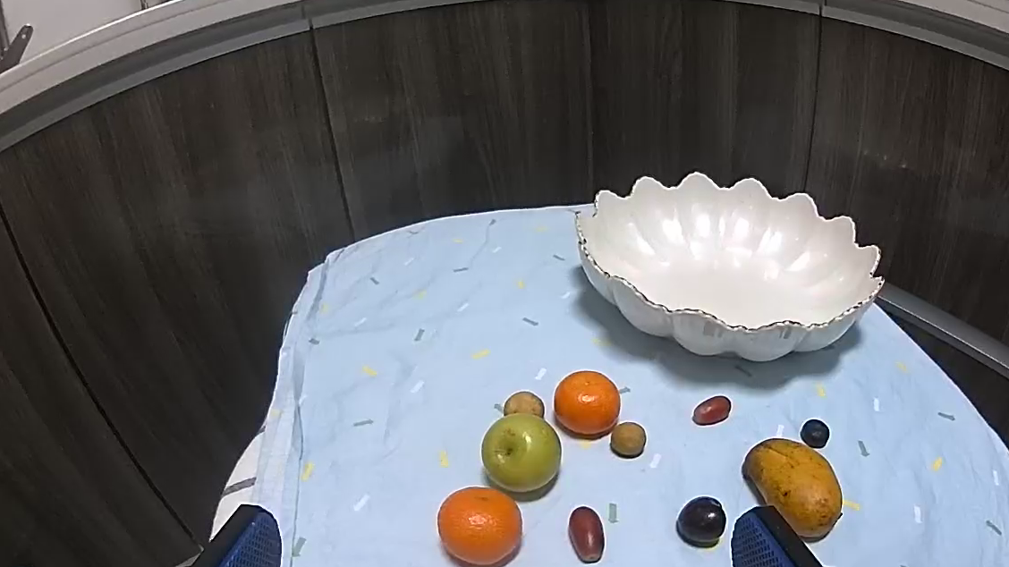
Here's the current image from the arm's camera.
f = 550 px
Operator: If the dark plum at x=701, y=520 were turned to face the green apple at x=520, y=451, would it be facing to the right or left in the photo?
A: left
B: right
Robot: A
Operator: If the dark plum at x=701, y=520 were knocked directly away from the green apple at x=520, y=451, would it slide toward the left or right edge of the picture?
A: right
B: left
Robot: A
